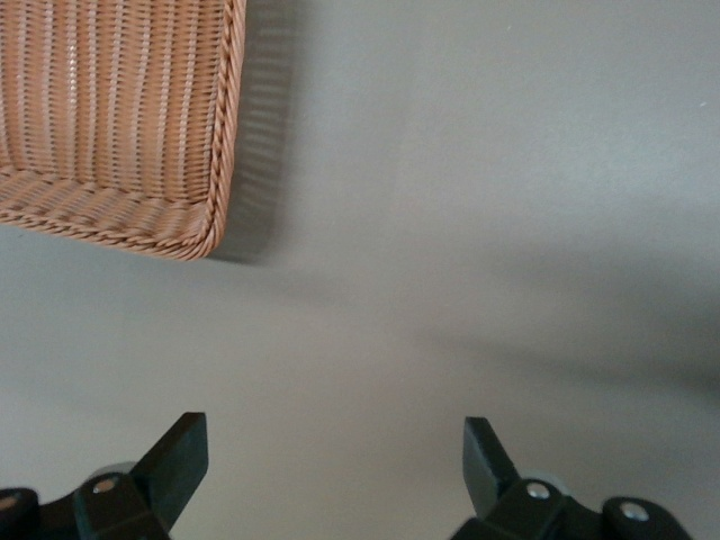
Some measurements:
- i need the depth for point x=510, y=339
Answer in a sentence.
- Point x=510, y=339 appears at a camera distance of 38.2 cm.
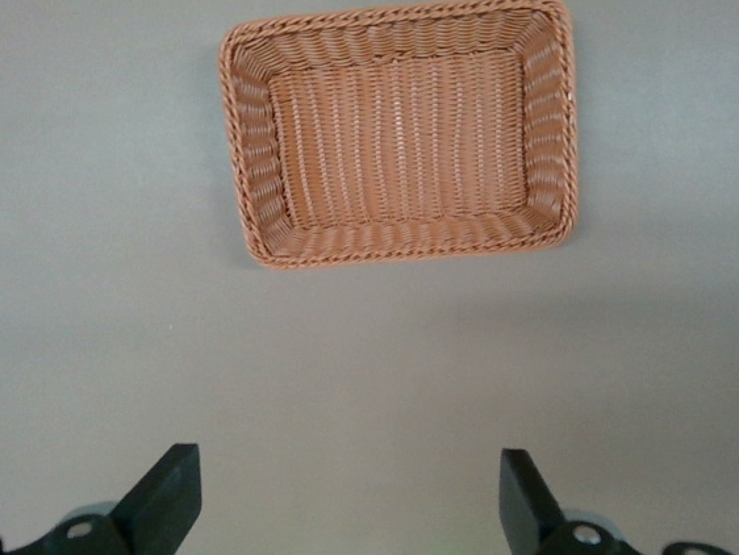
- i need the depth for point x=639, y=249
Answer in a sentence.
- Point x=639, y=249 appears at a camera distance of 57.9 cm.
